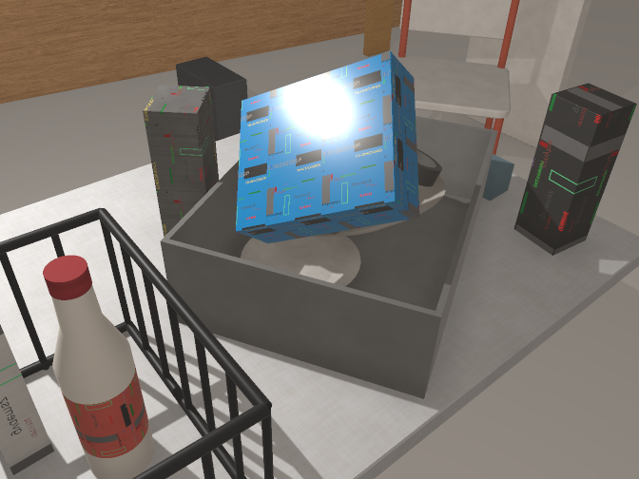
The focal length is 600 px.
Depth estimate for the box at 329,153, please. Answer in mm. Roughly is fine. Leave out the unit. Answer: 607
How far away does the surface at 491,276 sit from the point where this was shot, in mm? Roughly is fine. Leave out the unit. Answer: 785
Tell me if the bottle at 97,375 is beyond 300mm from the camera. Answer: Yep
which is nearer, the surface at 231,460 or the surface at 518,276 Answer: surface at 231,460
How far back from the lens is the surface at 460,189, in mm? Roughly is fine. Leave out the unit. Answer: 918
